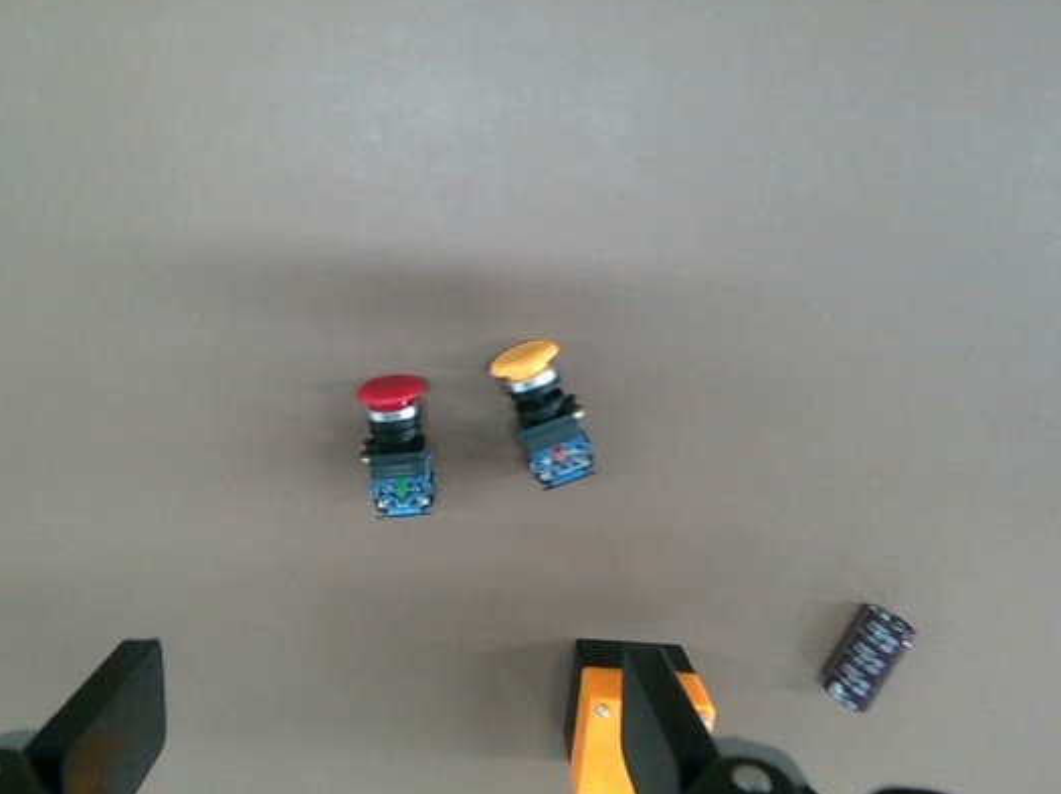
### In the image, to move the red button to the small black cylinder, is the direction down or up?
down

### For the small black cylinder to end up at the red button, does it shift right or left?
left

